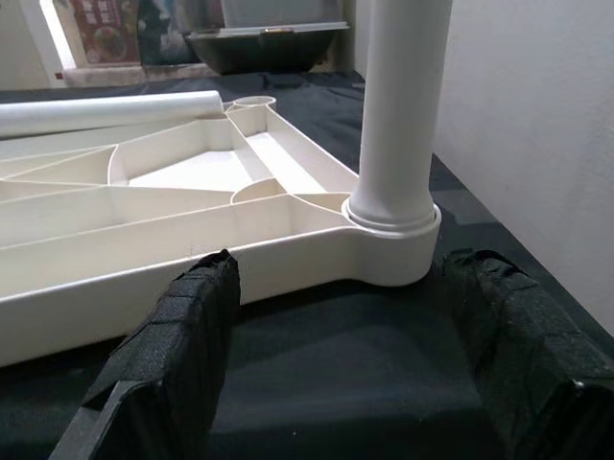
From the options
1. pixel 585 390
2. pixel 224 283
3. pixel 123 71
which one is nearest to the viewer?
pixel 585 390

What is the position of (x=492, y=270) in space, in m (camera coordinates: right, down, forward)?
(0.040, 0.010, 0.086)

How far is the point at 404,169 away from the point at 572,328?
134mm

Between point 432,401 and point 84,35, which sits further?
point 84,35

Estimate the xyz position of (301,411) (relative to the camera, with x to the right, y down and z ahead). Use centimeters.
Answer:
(-0.3, 7.6, 15.9)

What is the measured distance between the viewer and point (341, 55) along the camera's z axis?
90.0cm

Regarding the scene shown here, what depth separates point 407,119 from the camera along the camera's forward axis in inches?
7.13

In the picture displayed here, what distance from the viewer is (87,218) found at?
10.36 inches

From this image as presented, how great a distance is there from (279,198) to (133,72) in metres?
1.176

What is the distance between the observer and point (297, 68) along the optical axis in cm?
94.9

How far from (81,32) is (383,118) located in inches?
51.29

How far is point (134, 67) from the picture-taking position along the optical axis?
3.904 feet

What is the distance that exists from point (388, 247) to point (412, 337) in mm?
48

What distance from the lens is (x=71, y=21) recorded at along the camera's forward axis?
1131 millimetres

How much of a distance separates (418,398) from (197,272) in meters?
0.120

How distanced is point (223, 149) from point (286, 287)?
0.897 feet

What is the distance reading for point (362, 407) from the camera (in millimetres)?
161

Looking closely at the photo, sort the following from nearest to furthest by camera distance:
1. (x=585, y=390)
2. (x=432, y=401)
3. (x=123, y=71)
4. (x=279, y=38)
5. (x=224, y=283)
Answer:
1. (x=585, y=390)
2. (x=224, y=283)
3. (x=432, y=401)
4. (x=279, y=38)
5. (x=123, y=71)

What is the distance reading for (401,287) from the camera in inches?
8.97

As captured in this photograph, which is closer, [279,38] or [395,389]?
[395,389]

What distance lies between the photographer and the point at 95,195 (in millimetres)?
263

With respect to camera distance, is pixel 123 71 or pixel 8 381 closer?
pixel 8 381

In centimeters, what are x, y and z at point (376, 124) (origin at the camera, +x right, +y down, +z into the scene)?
(3.2, -4.9, 18.8)
